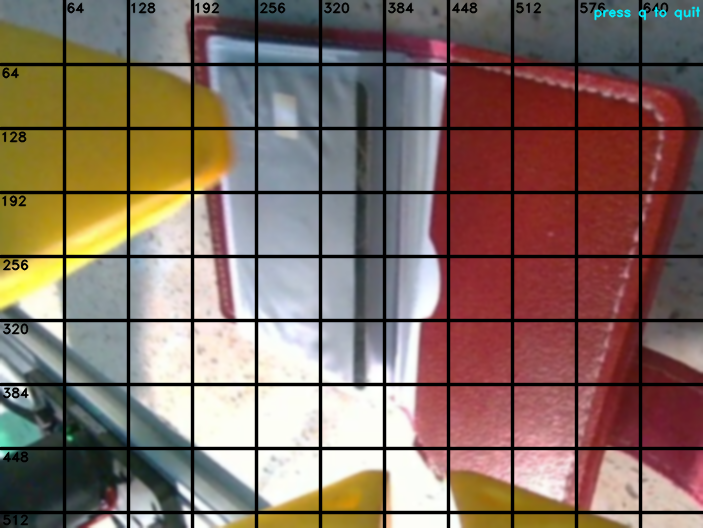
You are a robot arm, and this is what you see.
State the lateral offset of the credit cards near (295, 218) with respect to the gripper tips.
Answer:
3.3 centimetres to the left
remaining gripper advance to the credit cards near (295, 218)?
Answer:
8.5 centimetres
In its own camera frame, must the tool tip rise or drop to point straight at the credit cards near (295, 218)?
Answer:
up
